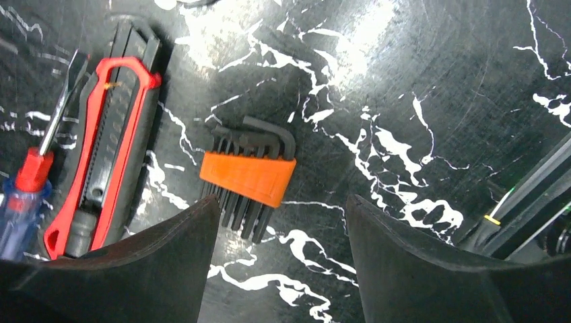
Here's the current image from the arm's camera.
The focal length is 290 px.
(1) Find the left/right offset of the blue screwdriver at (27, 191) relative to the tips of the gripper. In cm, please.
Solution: Roughly 13.1 centimetres left.
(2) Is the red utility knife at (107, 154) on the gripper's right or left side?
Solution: Left, that's it.
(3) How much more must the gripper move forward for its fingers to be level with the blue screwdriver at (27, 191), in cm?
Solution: Around 0.8 centimetres to go.
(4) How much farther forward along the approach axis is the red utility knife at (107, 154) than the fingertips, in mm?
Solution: About 22 millimetres, forward only.
